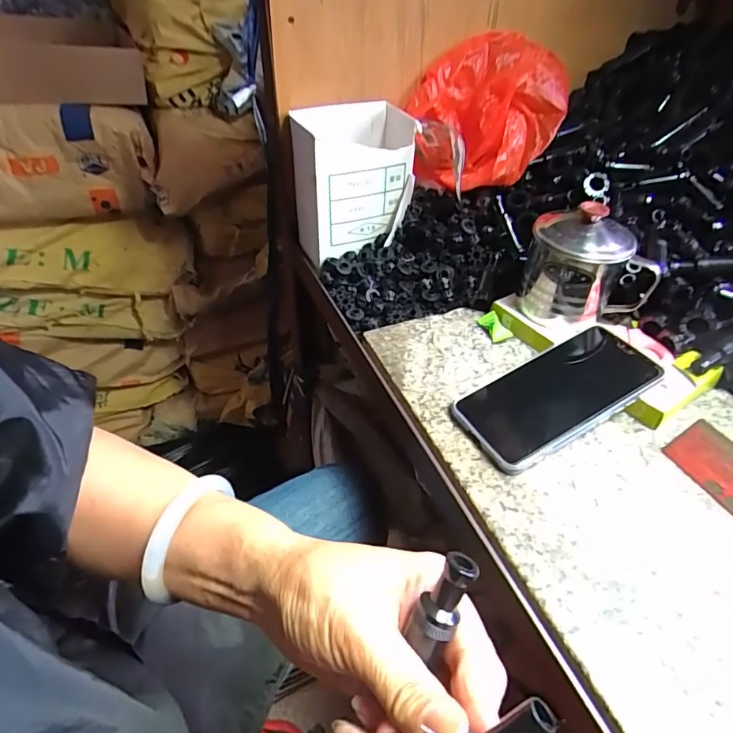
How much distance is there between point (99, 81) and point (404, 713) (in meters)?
1.064

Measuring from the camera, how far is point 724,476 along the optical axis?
32.9cm

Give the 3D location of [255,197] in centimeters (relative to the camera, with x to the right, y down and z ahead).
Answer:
(-23.5, -35.9, 100.7)

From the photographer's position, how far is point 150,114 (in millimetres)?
908

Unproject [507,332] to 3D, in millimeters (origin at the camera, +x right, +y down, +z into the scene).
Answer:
(135, -33, 454)

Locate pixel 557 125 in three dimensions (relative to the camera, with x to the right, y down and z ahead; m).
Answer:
(0.218, -0.275, 0.544)

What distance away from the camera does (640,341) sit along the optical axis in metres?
0.424

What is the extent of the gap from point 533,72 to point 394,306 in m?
0.296

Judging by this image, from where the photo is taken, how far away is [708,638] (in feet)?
0.861

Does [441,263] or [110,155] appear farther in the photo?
[110,155]

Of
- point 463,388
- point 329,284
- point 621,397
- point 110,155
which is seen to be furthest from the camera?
point 110,155

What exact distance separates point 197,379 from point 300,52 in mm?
954

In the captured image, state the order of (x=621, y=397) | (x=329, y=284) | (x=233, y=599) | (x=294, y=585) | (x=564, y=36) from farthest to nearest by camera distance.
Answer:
(x=564, y=36) > (x=329, y=284) > (x=621, y=397) > (x=233, y=599) > (x=294, y=585)

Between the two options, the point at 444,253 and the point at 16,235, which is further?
the point at 16,235

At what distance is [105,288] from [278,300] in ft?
1.287

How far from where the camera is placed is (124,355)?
3.881ft

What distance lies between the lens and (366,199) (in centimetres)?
52.9

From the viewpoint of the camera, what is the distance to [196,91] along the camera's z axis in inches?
34.83

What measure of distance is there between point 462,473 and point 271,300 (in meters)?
0.962

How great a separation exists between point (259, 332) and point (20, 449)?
1060 millimetres

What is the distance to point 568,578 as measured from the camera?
0.285m

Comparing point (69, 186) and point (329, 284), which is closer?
point (329, 284)

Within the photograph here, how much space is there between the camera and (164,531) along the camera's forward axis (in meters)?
0.245
